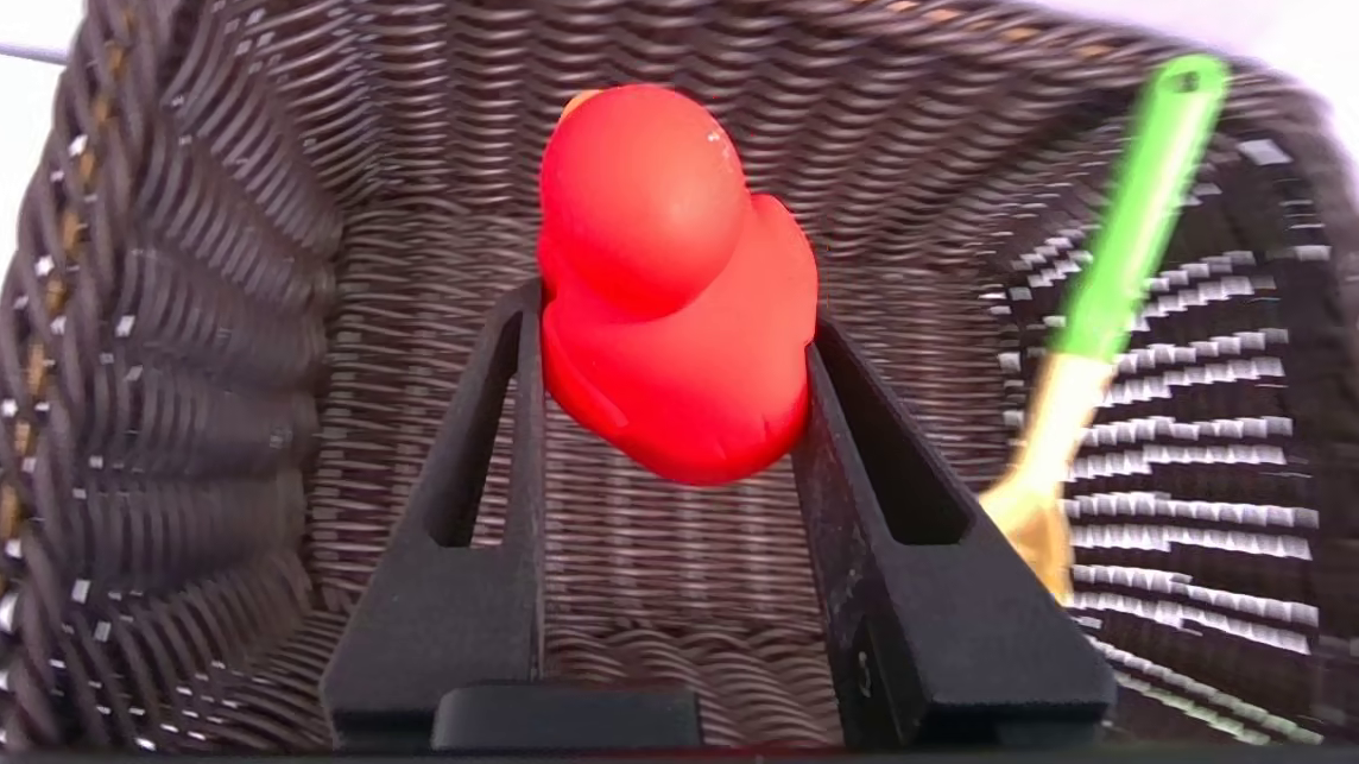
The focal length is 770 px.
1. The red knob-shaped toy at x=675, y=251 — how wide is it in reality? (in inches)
About 1.5 in
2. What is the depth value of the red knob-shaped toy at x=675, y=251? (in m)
About 0.092 m
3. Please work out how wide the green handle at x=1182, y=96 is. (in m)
About 0.016 m
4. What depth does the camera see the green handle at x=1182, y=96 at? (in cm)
About 18.4 cm
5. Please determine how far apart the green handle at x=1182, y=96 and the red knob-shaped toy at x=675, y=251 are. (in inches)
About 6.6 in
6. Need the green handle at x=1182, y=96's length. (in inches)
About 3.0 in
